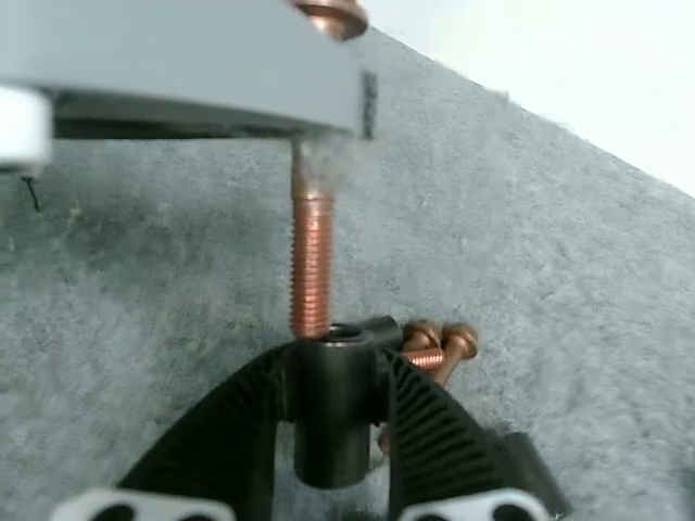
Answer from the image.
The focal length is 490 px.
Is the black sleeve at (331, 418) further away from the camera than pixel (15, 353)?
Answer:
no
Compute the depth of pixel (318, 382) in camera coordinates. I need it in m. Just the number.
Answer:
0.112
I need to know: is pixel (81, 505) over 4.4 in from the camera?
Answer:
no
